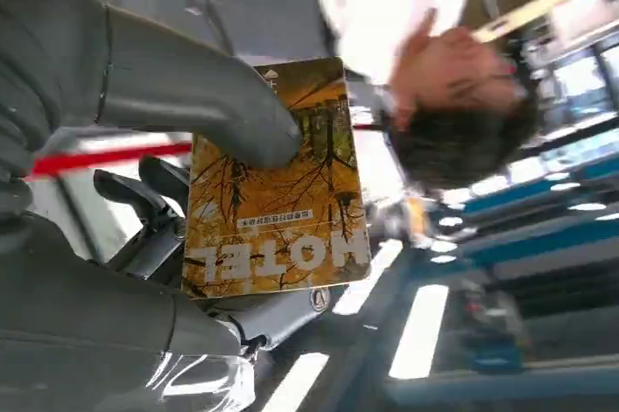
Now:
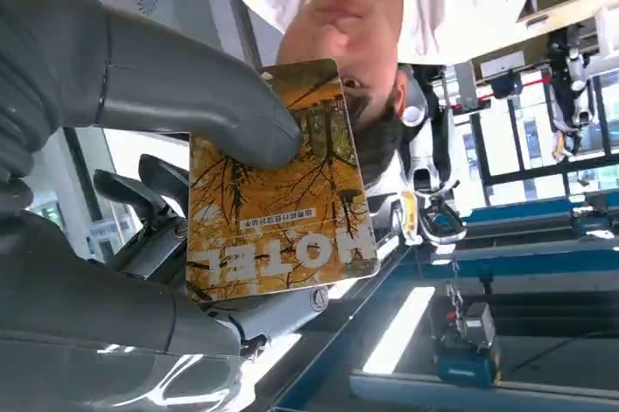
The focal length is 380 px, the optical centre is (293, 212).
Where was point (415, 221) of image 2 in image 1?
[422, 225]
